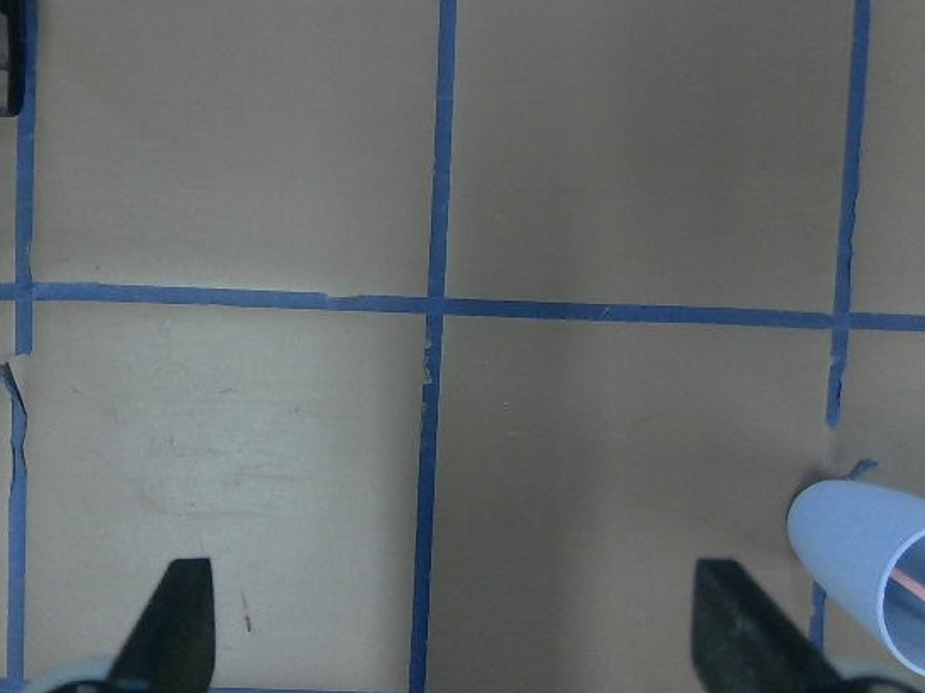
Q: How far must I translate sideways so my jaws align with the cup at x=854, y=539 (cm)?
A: right 22.1 centimeters
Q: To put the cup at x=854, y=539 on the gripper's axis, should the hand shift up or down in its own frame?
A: down
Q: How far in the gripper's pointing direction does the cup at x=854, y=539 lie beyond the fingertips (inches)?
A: 8.9 inches
